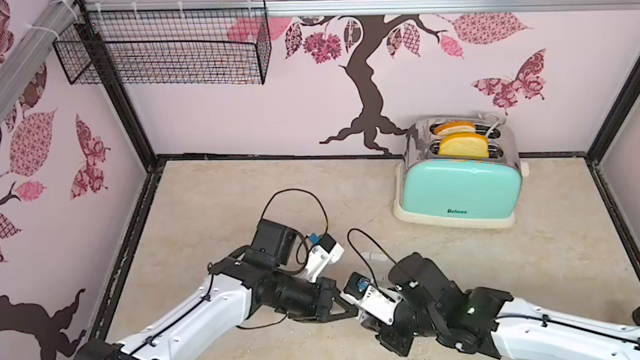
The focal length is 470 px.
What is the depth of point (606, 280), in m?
1.001
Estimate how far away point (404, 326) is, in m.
0.705
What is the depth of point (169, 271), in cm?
103.2
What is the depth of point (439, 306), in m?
0.629
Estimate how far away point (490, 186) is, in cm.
99.4
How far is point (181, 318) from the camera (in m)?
0.523
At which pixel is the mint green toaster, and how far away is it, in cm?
(454, 174), 98.3 cm
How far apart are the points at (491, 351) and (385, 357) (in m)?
0.342
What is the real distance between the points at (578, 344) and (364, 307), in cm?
31.3
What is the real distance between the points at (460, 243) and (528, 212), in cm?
19.8
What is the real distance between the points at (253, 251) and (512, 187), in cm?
57.7
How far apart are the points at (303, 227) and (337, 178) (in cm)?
17.4
